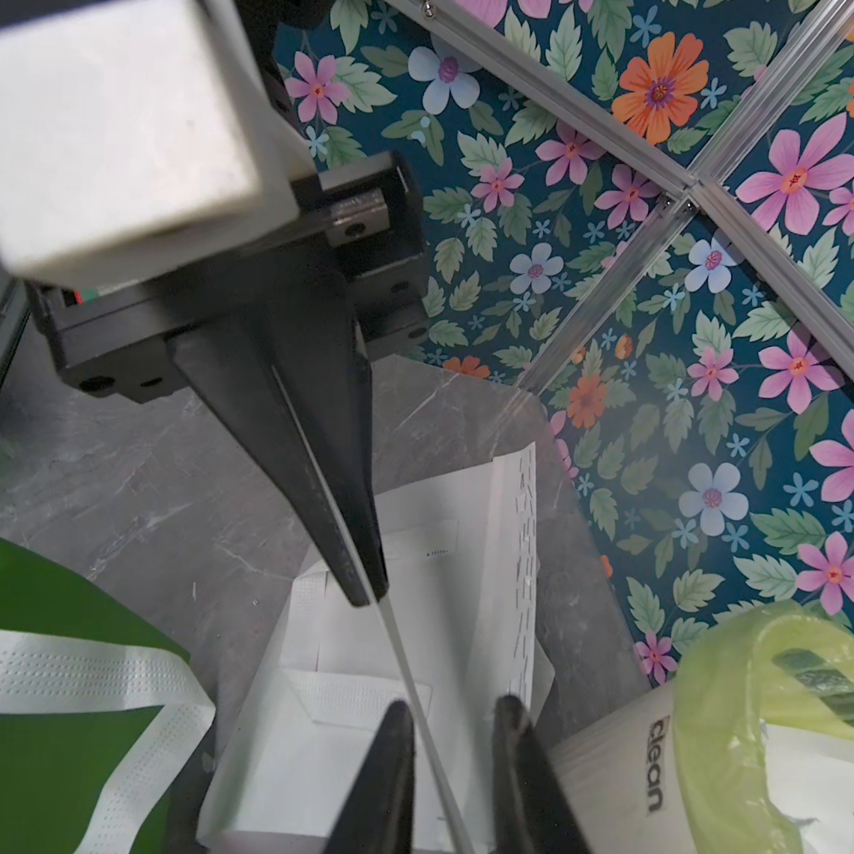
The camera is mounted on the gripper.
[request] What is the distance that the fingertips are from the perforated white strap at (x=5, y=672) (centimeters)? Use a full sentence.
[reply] The straight-line distance between the gripper tips and the perforated white strap at (x=5, y=672) is 17.5 cm.
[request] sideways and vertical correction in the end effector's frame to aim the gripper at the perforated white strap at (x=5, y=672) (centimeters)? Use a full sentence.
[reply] The gripper should go 15.4 cm to the left and 5.9 cm down.
